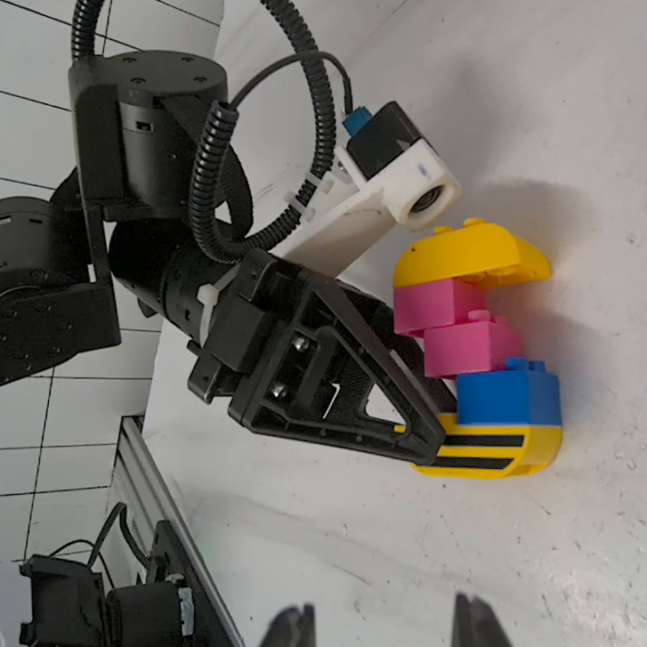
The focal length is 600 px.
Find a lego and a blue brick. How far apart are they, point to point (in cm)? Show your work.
Lego: pixel (465, 347), depth ≈ 24.7 cm
Blue brick: pixel (501, 399), depth ≈ 23.5 cm
Offset in the image plane ≈ 2.2 cm
Depth offset = 24.7 − 23.5 = 1.2 cm
Distance = √(offset in the image plane² + depth offset²) = √(2.2² + 1.2²) = 2.5 cm
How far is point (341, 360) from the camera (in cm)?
26.8
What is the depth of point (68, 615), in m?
0.436
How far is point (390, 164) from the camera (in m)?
0.263
